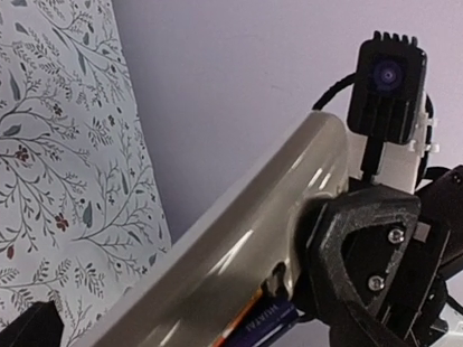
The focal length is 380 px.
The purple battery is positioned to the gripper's right.
